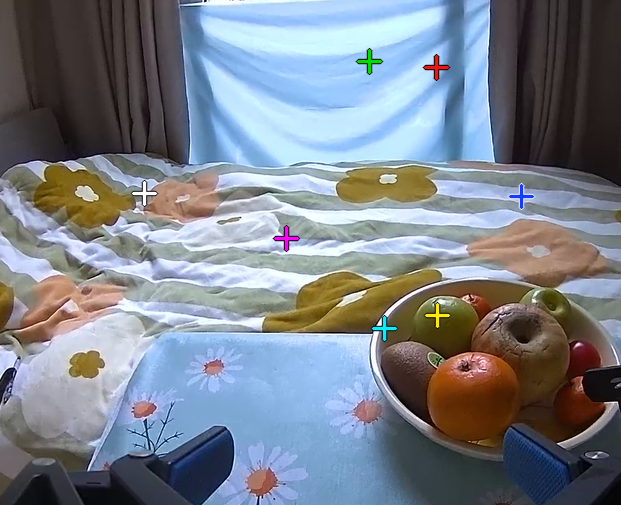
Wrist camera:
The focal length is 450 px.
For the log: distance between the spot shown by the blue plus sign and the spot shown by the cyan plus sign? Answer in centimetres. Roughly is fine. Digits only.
86
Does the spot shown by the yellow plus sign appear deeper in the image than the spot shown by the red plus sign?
no
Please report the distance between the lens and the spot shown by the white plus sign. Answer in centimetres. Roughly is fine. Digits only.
129
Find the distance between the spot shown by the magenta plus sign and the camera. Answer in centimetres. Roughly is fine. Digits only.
98
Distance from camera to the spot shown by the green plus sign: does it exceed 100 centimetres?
yes
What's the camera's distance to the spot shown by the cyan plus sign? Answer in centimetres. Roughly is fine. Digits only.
34
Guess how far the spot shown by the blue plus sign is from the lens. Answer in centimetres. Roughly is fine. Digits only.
103
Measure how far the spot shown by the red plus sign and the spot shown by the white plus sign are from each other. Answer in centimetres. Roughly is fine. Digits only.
105
